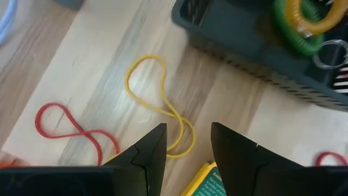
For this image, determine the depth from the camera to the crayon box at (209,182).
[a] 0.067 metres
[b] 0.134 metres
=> [b]
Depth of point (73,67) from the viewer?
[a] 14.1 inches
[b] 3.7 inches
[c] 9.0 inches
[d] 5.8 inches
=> [d]
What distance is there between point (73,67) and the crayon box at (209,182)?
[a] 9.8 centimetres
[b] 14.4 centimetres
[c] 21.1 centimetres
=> [b]
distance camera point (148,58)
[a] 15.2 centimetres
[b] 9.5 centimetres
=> [a]
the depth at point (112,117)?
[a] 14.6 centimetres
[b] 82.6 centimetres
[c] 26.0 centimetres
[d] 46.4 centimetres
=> [a]
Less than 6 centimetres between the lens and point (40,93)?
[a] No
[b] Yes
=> [a]
